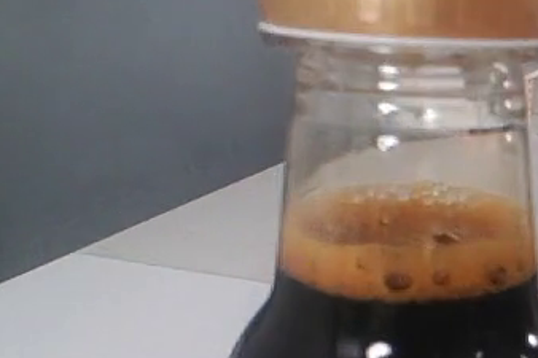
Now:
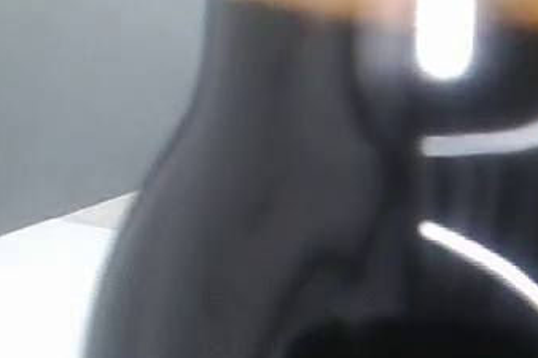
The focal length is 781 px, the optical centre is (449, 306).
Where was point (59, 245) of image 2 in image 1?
[85, 280]
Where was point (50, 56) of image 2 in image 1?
[57, 97]
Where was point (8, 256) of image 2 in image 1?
[42, 292]
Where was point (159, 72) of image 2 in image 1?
[158, 104]
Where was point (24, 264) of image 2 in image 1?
[57, 299]
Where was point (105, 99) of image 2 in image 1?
[109, 132]
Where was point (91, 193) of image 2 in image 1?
[99, 220]
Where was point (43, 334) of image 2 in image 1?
out of view
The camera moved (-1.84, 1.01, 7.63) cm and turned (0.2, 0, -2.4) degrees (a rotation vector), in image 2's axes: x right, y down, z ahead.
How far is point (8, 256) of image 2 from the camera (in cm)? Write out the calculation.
Same point in image 1: (42, 292)
Lens distortion: too large to triangulate
Depth by eye ≈ 48.4 cm
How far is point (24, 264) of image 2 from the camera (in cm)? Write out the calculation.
Same point in image 1: (57, 299)
Lens distortion: too large to triangulate
Depth by eye ≈ 47.3 cm
